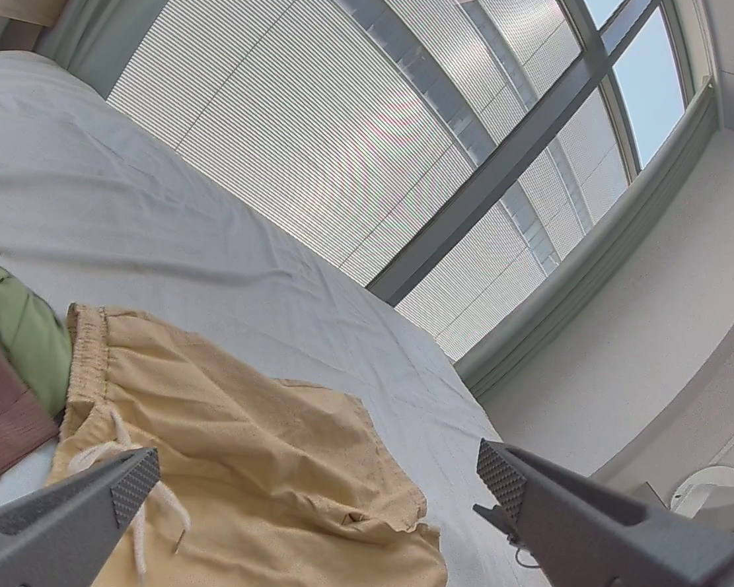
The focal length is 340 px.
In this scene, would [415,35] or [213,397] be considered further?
[415,35]

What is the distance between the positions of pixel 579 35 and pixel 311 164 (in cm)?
150.4

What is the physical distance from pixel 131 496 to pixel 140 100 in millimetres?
1212

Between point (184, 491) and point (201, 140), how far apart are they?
110.4 centimetres

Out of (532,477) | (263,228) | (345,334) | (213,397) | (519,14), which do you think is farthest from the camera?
(519,14)

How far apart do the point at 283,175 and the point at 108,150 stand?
697 mm

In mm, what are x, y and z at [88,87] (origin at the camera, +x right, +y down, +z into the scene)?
(-774, -593, 673)

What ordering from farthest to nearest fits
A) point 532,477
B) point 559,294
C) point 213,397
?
point 559,294
point 213,397
point 532,477

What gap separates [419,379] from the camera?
100.1 cm

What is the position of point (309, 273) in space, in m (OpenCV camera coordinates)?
(-0.166, -0.060, 0.986)

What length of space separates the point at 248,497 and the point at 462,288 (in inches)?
62.97

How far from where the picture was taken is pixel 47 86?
479mm

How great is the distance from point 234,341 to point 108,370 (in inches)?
9.25

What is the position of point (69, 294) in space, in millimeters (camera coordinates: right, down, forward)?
(-299, 4, 268)

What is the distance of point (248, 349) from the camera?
46.1 centimetres

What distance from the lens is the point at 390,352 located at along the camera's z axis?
0.982 metres

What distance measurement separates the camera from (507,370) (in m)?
1.986

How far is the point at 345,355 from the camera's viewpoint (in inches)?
28.34

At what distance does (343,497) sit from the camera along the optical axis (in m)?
0.354

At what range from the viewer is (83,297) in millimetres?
281

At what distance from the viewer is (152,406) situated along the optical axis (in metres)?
0.226

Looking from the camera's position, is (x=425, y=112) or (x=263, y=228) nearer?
(x=263, y=228)

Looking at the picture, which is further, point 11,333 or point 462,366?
point 462,366
